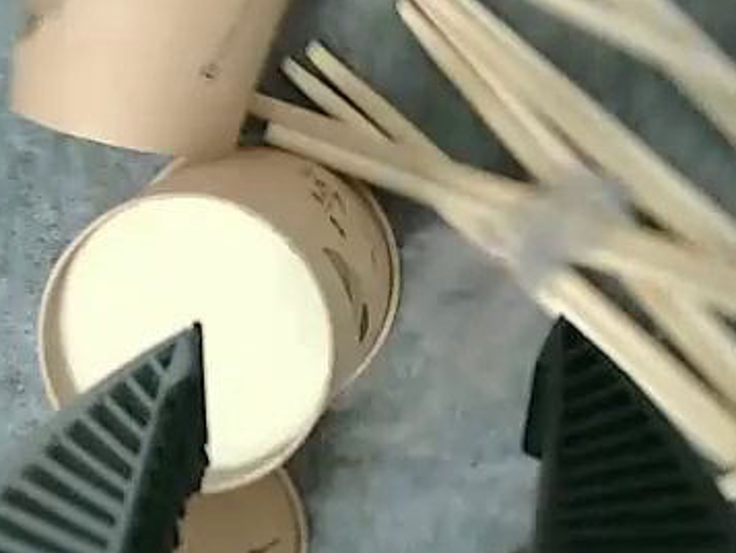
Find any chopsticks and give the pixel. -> 611,137
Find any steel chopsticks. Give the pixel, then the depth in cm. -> No steel chopsticks in this image
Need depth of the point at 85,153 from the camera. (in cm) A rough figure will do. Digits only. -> 24
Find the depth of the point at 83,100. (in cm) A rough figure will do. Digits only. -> 19
